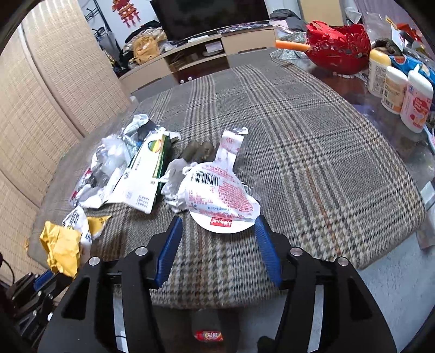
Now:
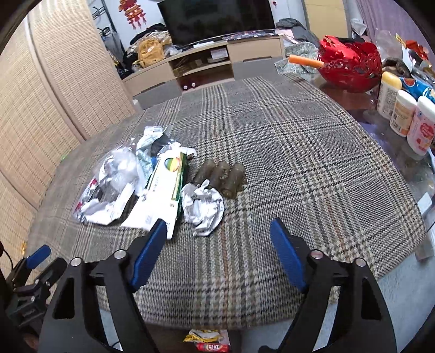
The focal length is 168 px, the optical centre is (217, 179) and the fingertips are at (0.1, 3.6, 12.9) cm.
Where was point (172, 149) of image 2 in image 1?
[157, 133]
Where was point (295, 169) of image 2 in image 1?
[275, 144]
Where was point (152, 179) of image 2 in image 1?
[135, 159]
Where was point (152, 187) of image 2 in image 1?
[135, 166]
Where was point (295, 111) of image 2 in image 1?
[280, 92]
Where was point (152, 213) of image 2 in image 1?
[132, 189]
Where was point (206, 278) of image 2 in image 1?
[181, 251]
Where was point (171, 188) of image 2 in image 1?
[153, 167]
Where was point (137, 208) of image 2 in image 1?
[119, 185]
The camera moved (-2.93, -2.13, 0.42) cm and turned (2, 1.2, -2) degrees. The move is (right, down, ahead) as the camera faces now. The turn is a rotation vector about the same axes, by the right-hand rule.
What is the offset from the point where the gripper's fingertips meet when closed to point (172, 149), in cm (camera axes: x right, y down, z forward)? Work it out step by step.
Match in image 1: (157, 133)
Lens distortion: too large to triangulate
Estimated depth ≈ 22.4 cm
Right of the camera ≈ -6.2 cm
Down from the camera ≈ -4.0 cm
Offset = (right, down, depth) - fingertips = (-6.2, -4.0, 22.4) - (0.1, 3.6, 12.9) = (-6.3, -7.6, 9.5) cm
Between the fingers? no
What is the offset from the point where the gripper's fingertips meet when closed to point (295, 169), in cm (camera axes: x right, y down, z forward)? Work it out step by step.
Match in image 1: (275, 144)
Lens distortion: too large to triangulate
Estimated depth ≈ 19.0 cm
Right of the camera ≈ 9.6 cm
Down from the camera ≈ -1.2 cm
Offset = (right, down, depth) - fingertips = (9.6, -1.2, 19.0) - (0.1, 3.6, 12.9) = (9.5, -4.8, 6.1) cm
Between the fingers? no
